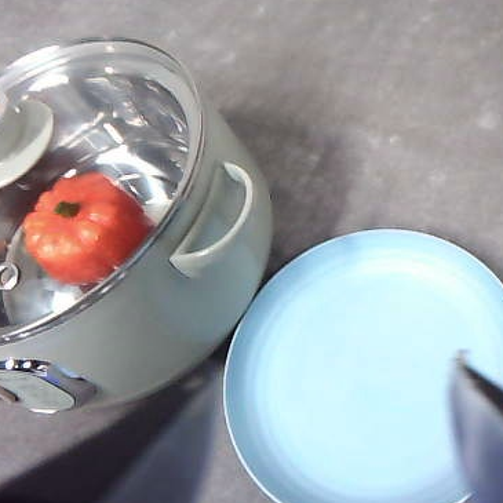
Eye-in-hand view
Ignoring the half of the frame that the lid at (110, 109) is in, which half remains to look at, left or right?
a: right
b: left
a
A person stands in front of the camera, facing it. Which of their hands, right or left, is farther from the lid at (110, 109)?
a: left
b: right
a
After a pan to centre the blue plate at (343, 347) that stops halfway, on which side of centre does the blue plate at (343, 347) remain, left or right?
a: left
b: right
b
